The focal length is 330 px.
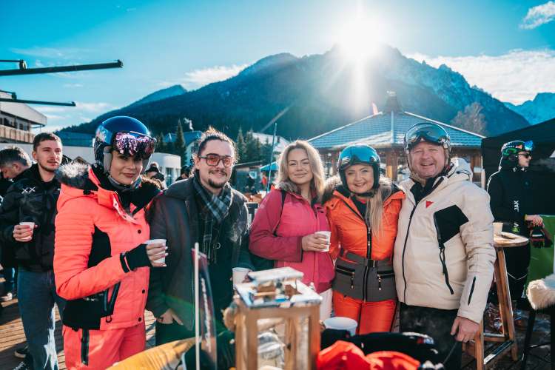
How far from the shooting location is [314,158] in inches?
112

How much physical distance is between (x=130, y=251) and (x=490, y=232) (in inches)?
90.4

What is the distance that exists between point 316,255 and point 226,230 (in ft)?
2.67

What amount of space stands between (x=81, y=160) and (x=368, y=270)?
2303 millimetres

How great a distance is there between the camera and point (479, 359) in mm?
3182

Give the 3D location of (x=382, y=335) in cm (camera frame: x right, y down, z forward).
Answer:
(40, 58, 127)

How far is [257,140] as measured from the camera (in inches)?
2392

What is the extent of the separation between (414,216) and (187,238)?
1.62 m

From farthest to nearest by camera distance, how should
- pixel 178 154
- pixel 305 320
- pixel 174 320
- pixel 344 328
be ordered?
pixel 178 154
pixel 174 320
pixel 344 328
pixel 305 320

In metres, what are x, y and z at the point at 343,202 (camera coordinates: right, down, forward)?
(0.55, 0.15, 2.75)

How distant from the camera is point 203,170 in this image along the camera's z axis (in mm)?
2299

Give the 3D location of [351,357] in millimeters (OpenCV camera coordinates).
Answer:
(234, 550, 1049)

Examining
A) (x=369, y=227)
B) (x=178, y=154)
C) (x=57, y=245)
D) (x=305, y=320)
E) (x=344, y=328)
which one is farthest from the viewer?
(x=178, y=154)

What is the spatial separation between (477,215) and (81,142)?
59.0 metres

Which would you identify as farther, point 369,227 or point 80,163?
point 369,227

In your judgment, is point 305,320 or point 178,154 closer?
point 305,320

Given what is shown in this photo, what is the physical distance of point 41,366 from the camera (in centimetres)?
289

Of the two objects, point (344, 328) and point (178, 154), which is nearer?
point (344, 328)

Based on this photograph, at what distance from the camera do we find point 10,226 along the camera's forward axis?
3.18 metres

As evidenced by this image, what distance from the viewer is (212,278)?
2234 mm

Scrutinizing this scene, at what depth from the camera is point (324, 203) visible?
285 cm

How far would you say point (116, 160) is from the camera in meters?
1.93

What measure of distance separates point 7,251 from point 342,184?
3263mm
